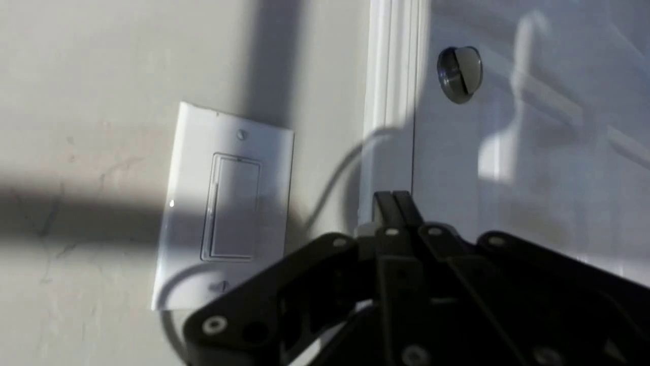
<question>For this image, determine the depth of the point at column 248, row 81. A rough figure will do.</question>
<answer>Approx. 25 cm</answer>
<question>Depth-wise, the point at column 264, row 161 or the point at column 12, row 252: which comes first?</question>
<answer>The point at column 12, row 252</answer>
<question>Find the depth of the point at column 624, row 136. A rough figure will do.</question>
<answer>Approx. 70 cm</answer>
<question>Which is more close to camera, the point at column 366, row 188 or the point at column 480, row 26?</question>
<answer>The point at column 366, row 188</answer>
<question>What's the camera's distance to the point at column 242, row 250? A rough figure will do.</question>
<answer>Approx. 23 cm</answer>
